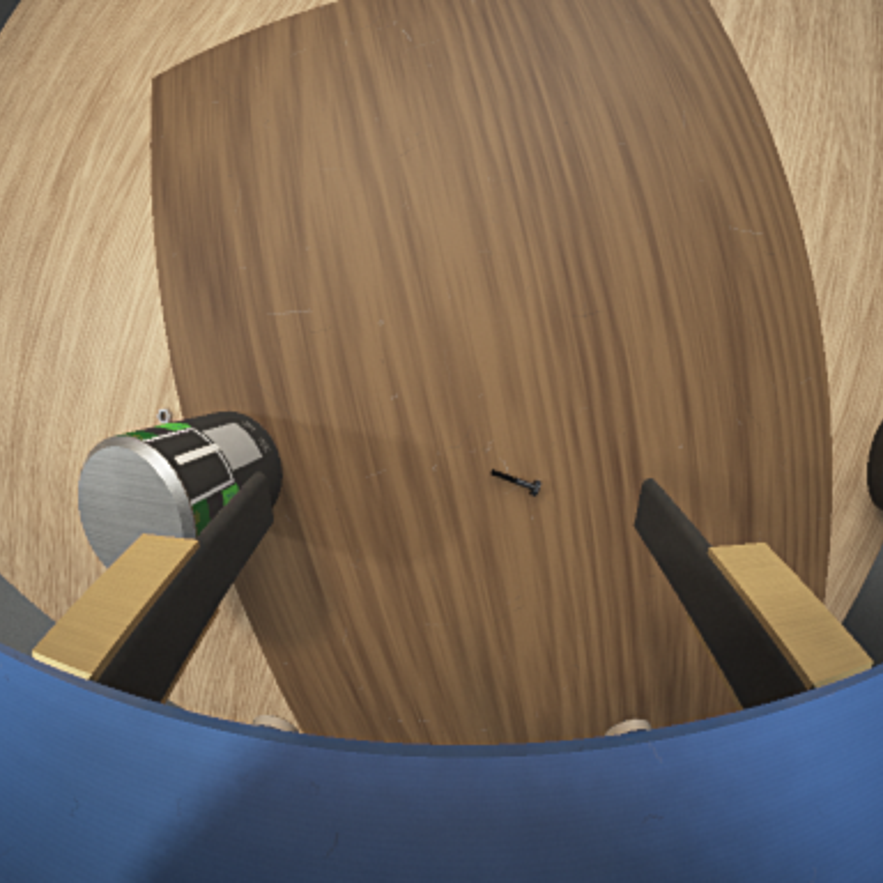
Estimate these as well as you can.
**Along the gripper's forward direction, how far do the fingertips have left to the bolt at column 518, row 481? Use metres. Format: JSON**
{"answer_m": 0.136}

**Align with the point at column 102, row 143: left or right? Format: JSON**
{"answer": "left"}

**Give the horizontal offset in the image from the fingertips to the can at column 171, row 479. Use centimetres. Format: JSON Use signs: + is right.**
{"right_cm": -11.6}

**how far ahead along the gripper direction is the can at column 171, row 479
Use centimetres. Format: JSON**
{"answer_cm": 4.4}

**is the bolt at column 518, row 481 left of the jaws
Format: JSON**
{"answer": false}

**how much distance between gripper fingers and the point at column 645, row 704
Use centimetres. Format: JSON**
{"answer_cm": 29.9}

